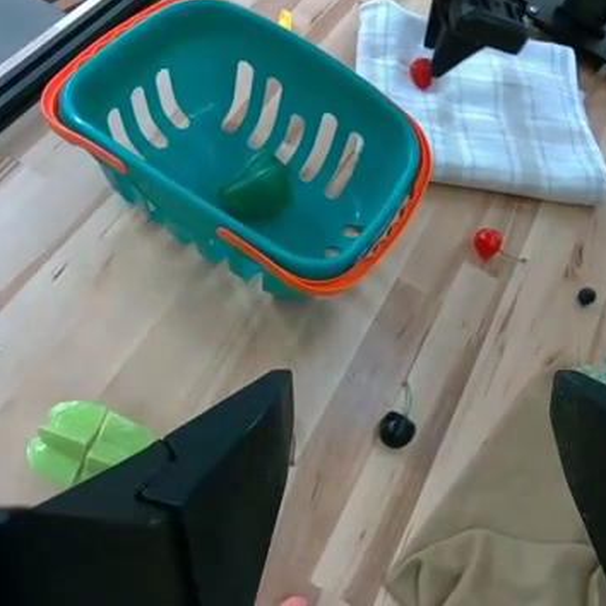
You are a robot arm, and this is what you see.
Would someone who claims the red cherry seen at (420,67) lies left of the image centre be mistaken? yes
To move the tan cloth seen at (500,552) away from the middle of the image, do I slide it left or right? right
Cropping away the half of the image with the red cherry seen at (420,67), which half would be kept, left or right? left
